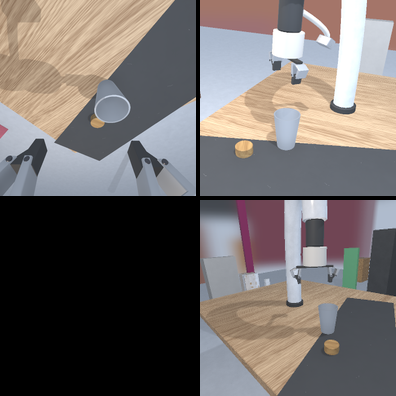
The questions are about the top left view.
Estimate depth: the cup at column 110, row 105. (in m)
0.247

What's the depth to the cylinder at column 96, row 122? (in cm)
30.5

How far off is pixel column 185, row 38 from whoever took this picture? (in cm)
22.2

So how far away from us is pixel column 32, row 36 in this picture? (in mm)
199

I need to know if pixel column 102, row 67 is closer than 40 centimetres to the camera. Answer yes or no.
Yes

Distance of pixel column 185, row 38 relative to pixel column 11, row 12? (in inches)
13.4

